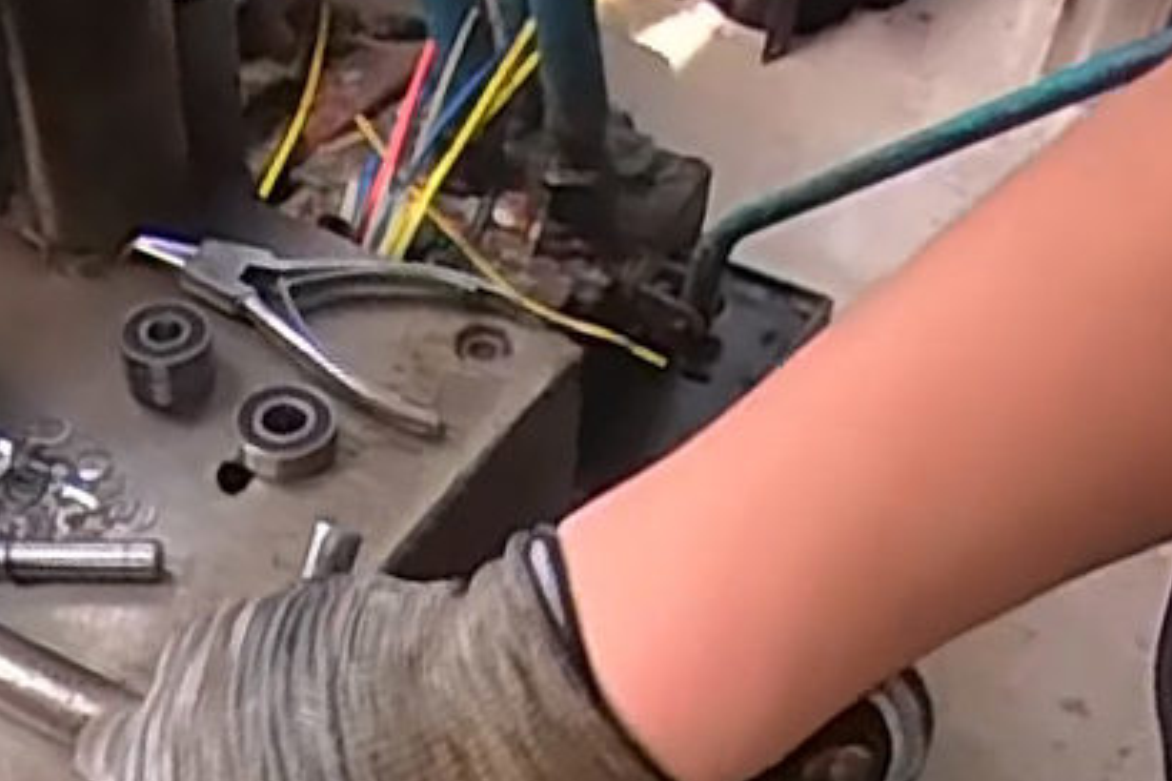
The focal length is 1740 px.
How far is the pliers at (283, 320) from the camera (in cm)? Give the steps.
Edge pixels: (128, 246), (497, 305)
Real size parallel to the image plane ~ 13.0 cm
Size in the image = sqrt((497 - 128)**2 + (305 - 246)**2) = 374 px
Depth = focal length * real size / size in the image = 1740 * 13.0 / 374 = 60.5 cm
